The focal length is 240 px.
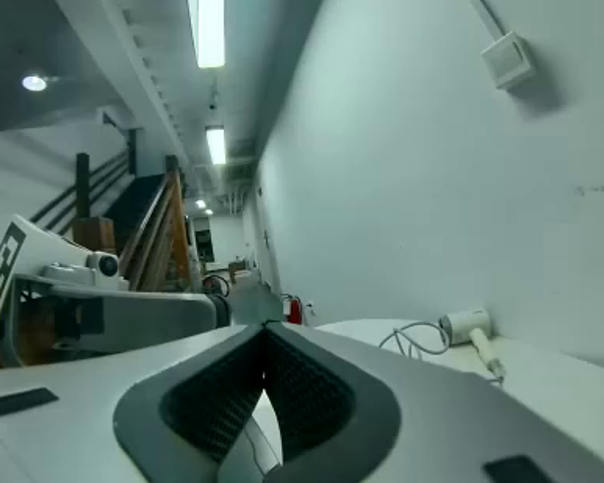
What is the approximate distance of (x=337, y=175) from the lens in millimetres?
1194

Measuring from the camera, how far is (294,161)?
1.778 metres

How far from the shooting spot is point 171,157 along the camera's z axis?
8.818 ft

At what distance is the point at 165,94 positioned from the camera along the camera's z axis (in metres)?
1.733

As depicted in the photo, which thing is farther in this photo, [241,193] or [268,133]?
[241,193]

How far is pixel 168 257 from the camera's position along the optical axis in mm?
2325

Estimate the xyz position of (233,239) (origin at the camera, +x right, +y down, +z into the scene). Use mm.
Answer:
(-1383, -10, 4687)

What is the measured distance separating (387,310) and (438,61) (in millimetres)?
896

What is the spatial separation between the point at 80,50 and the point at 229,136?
2.131 meters

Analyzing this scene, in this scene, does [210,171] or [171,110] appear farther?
[210,171]

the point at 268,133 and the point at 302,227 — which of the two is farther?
the point at 268,133

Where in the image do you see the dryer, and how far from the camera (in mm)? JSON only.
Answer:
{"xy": [470, 332], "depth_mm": 507}

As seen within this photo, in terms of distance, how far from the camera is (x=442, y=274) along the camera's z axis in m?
0.671

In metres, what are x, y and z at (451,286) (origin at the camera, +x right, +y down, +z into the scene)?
(0.429, 0.139, 0.640)

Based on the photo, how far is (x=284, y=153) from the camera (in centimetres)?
204.2

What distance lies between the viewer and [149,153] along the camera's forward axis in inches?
149.00

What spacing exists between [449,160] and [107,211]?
4.189 m

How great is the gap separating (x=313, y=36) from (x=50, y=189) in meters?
3.145
